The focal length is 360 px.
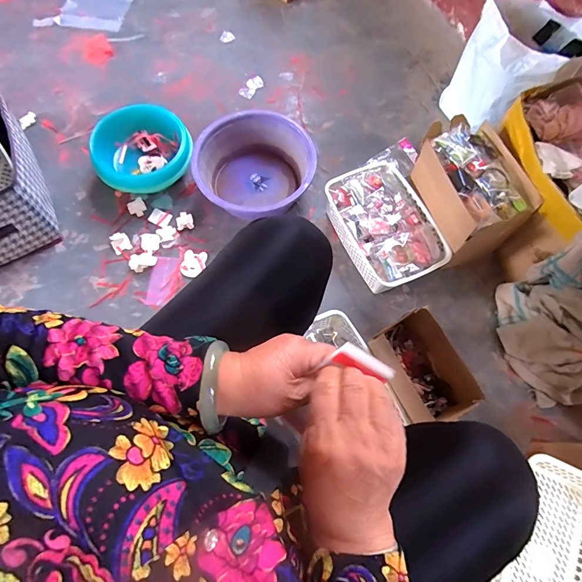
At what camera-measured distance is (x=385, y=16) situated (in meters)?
1.217

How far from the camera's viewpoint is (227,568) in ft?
0.668

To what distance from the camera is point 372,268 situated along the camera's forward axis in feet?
2.654

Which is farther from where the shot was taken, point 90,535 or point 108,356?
point 108,356

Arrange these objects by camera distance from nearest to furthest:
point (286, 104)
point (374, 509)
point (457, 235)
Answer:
point (374, 509), point (457, 235), point (286, 104)

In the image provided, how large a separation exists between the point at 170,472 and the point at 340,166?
2.990ft

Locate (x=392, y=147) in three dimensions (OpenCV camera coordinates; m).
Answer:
(0.280, -0.395, 1.002)

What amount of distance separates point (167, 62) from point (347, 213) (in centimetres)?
77.3

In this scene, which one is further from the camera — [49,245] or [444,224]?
[49,245]

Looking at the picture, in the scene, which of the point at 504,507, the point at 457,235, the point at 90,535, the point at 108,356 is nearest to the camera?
the point at 90,535

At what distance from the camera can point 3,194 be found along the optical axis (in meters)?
0.741

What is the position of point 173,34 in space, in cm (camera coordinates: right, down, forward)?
(-36.4, -79.5, 113.0)

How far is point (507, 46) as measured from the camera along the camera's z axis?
2.746 ft

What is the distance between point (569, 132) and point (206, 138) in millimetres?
799

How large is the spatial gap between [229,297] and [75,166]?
847 mm

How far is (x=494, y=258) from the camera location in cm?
88.5

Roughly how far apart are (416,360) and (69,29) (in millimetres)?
1442

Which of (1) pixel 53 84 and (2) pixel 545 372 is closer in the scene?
(2) pixel 545 372

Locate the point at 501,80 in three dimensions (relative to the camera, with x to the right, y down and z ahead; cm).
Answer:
(50.7, -50.7, 88.0)

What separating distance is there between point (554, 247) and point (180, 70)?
43.06 inches

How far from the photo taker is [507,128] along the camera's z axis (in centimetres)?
77.2

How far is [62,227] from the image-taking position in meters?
0.943

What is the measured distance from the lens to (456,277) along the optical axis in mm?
916
